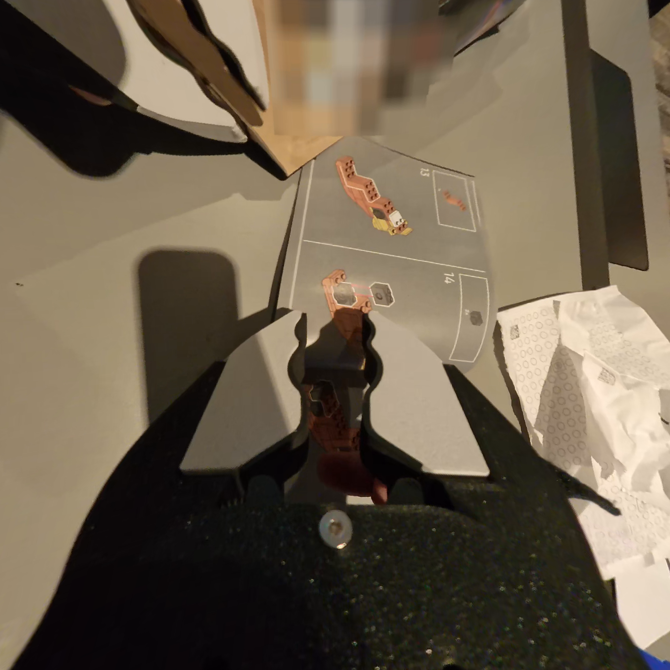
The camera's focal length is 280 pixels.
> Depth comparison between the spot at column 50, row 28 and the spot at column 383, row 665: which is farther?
The spot at column 50, row 28
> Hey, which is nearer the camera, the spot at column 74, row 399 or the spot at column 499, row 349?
The spot at column 74, row 399
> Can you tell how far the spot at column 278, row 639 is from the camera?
4 centimetres
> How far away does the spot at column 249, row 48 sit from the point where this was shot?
12 centimetres
